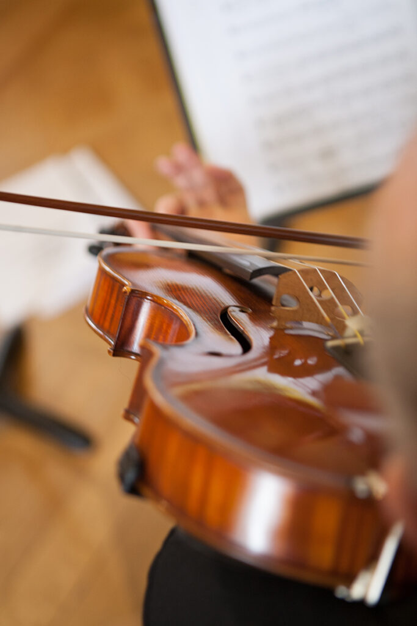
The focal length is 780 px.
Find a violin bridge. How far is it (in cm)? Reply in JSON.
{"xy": [315, 300], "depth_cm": 38.0}
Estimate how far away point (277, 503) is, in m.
0.280
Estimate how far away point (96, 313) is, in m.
0.430
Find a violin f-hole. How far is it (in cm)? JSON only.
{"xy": [235, 327], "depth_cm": 39.1}
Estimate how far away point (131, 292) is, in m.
0.406
